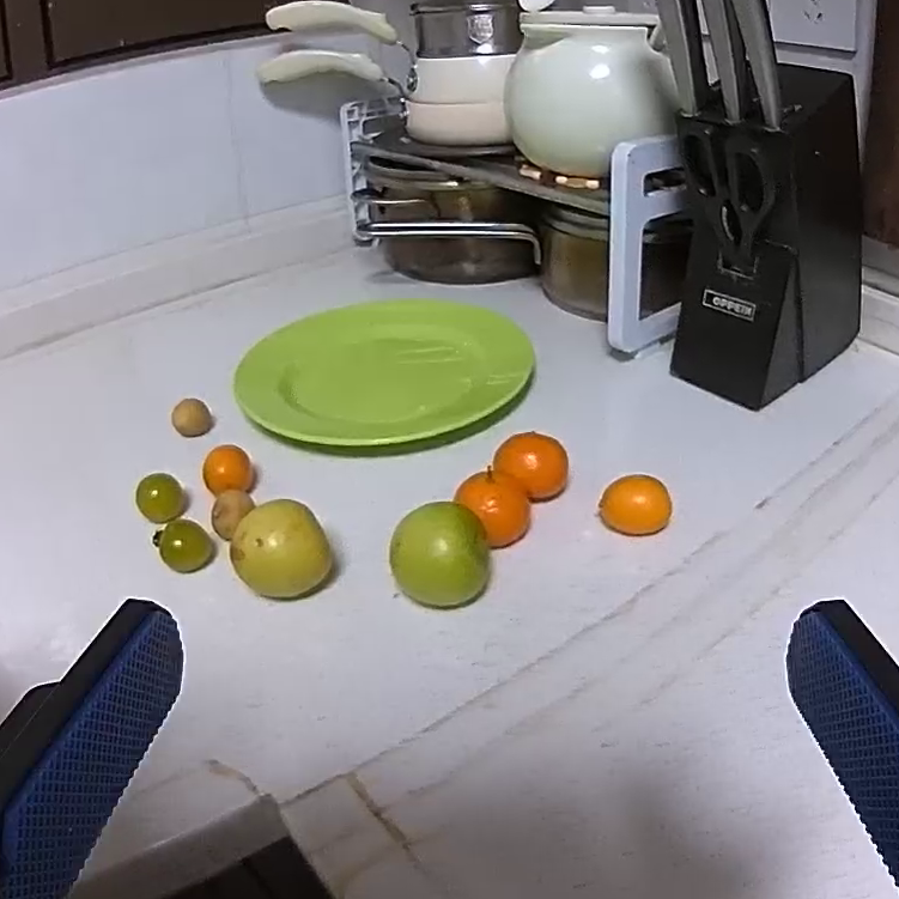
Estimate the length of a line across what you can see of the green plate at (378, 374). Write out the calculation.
Actual span ≈ 22.0 cm
Edges: (233, 385), (533, 363)
Span in the image = √((533 - 233)² + (385 - 363)²) = 301 px
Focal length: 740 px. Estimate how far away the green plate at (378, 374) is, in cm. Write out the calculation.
Depth = focal length × actual span / span in the image = 740 × 22.0 / 301 = 54.1 cm
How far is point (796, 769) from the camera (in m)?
0.25
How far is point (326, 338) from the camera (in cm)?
59.9
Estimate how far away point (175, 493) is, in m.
0.41
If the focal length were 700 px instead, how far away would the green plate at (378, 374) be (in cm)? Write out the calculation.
Depth = focal length × actual span / span in the image = 700 × 22.0 / 301 = 51.2 cm
